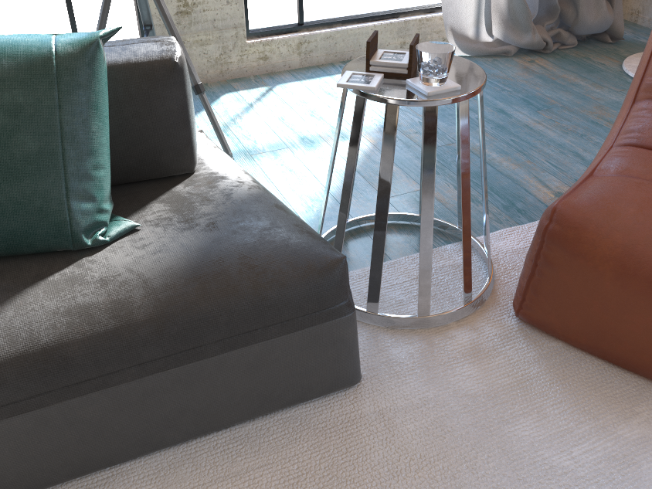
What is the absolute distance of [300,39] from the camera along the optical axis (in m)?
3.43

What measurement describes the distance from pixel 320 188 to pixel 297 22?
1358 mm

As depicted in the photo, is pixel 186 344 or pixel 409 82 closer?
pixel 186 344

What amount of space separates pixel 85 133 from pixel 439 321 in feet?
3.28

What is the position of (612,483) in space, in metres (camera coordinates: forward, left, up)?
(1.42, -0.59, -0.49)

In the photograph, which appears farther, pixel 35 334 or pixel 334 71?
pixel 334 71

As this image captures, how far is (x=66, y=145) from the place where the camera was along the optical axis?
1408 mm

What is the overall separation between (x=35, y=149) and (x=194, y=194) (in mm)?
405

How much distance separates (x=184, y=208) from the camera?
161cm

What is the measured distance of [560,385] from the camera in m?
1.65

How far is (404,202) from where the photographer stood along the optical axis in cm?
239

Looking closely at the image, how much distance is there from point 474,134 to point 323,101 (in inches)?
28.5

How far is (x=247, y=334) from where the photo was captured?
1.43m

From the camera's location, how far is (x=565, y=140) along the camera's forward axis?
110 inches

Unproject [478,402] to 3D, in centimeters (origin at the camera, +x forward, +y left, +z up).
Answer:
(161, -36, -37)

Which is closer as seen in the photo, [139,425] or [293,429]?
[139,425]

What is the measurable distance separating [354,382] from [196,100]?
1946mm

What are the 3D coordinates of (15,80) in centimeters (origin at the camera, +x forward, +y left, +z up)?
(137, 63, 33)

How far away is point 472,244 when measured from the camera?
2141mm

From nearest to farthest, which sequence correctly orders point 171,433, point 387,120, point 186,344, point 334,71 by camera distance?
1. point 186,344
2. point 171,433
3. point 387,120
4. point 334,71

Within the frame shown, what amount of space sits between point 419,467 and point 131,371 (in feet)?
2.08

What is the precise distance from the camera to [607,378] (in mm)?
1668

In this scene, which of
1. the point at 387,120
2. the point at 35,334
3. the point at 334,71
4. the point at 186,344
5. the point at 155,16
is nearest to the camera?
the point at 35,334
